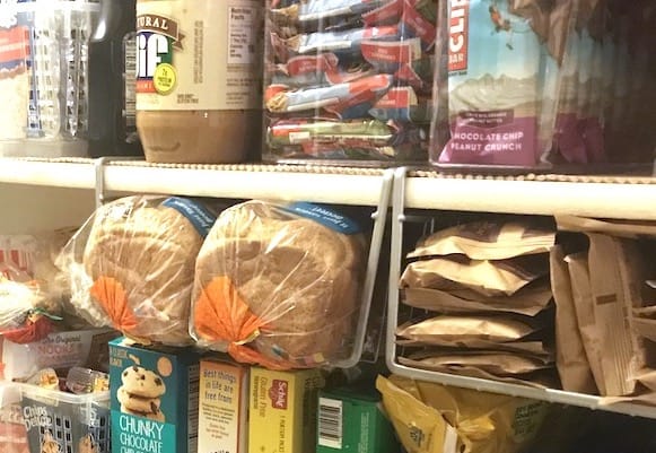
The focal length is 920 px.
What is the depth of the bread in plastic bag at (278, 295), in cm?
90.9
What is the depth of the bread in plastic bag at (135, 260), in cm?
99.0
